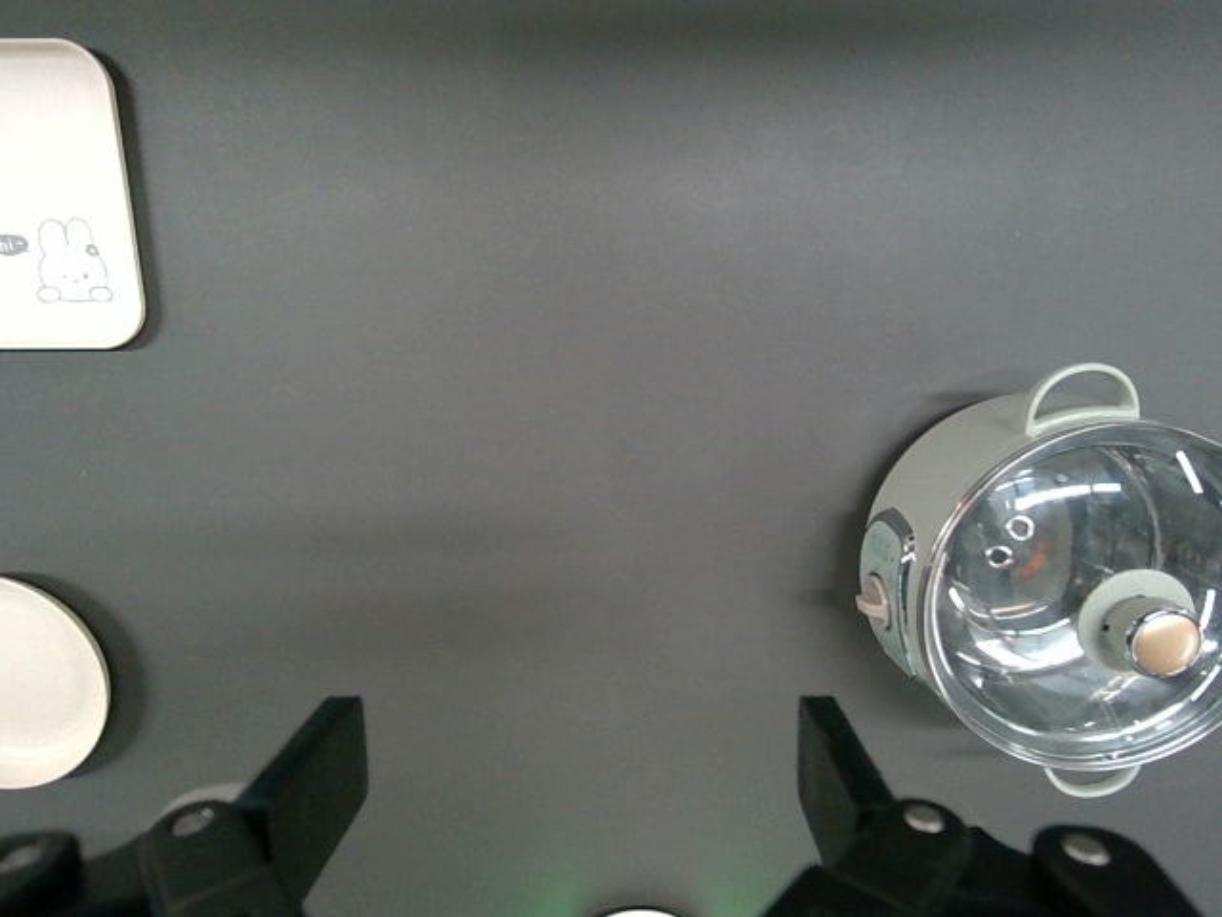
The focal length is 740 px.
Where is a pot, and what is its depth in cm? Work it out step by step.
Pixel: (1041, 574)
Opposite edges: (1038, 383), (1038, 767)
Size in pixels = 767 - 383 = 384 px
Real size ≈ 25.6 cm
Depth = focal length * real size / size in pixels = 740 * 25.6 / 384 = 49.3 cm
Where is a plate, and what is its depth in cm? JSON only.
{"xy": [42, 682], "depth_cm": 63.4}
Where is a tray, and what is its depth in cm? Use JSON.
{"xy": [67, 201], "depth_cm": 55.4}
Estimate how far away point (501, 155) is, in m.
0.54
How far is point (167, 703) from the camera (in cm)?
64.9
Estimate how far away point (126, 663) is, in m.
0.64
